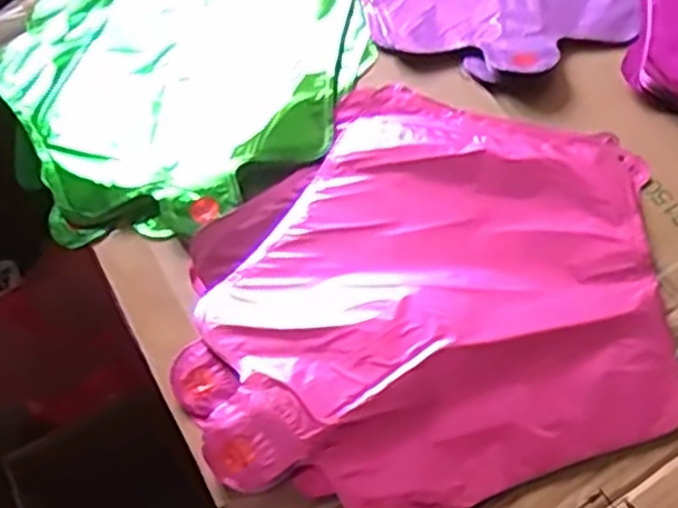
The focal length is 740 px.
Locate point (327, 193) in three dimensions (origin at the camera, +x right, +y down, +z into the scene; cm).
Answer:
(-0.5, -3.5, 43.5)

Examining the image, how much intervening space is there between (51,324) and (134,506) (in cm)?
23.8

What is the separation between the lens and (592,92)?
45.2cm

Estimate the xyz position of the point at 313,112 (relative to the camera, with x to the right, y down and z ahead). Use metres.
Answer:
(-0.014, -0.086, 0.462)

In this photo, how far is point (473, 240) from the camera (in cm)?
40.1

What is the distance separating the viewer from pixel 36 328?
3.034 feet

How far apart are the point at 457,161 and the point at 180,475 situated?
618 millimetres

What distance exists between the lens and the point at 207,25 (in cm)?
54.5

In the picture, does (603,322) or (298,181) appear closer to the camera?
(603,322)

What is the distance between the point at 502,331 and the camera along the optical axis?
36.4 centimetres

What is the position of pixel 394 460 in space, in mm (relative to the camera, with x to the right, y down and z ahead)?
(26, 96, 338)

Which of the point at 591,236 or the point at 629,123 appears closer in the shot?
the point at 591,236

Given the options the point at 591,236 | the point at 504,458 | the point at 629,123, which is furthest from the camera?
the point at 629,123

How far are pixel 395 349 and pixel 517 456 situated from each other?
78 millimetres

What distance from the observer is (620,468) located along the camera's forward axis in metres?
0.326

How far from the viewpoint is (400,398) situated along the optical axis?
1.156 ft

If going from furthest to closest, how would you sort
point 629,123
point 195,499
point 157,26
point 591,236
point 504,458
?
point 195,499
point 157,26
point 629,123
point 591,236
point 504,458

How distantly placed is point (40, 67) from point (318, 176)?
0.767 ft

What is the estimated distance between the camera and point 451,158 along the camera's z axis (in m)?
0.430

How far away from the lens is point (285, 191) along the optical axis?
1.434 feet

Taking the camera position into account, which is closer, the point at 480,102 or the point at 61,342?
the point at 480,102

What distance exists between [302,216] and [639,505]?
0.236 meters

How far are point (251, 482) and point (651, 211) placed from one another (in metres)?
0.257
